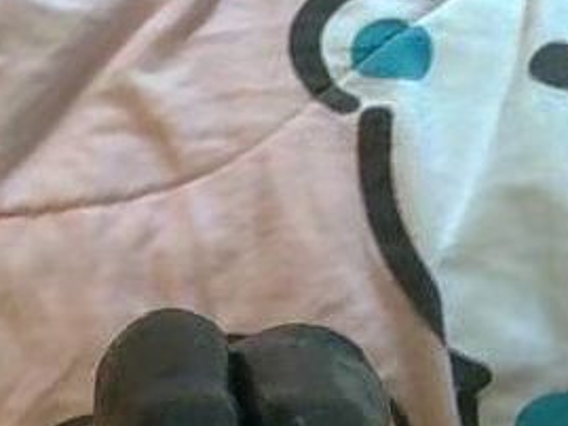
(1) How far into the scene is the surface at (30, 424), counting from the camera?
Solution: ~24.2 cm
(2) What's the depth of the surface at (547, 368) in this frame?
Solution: ~25.5 cm
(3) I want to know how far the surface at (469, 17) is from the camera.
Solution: ~29.7 cm
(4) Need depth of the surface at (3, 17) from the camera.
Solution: ~25.7 cm
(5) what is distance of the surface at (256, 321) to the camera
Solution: ~25.7 cm
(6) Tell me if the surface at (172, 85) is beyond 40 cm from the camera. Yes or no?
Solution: no
